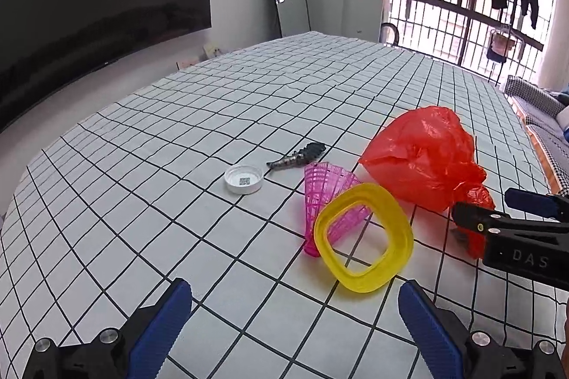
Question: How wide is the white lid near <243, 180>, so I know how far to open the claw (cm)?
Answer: Maybe 4 cm.

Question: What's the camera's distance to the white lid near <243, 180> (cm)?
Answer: Looks like 27 cm.

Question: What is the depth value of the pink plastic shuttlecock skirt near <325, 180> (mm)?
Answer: Close to 215 mm.

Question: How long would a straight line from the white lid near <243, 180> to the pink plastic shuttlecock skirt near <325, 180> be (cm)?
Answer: approx 10 cm

